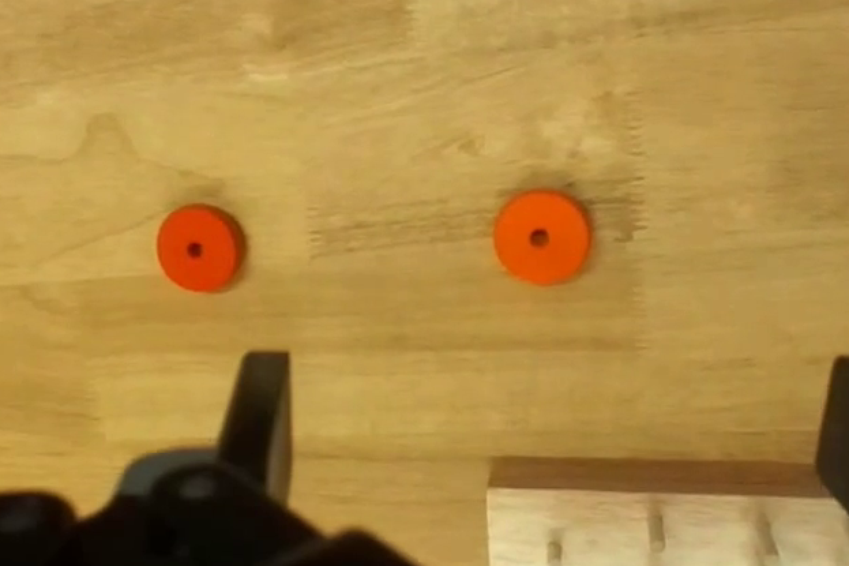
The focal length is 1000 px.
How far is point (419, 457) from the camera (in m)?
0.428
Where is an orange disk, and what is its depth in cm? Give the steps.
Location: (543, 237)
Opposite edges: (494, 237), (590, 237)
Size in the image = 590 - 494 = 96 px
True size: about 3.7 cm
Distance from the camera = focal length * true size / size in the image = 1000 * 3.7 / 96 = 38.5 cm
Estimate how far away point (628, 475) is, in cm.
40.8
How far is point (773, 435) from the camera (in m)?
0.394
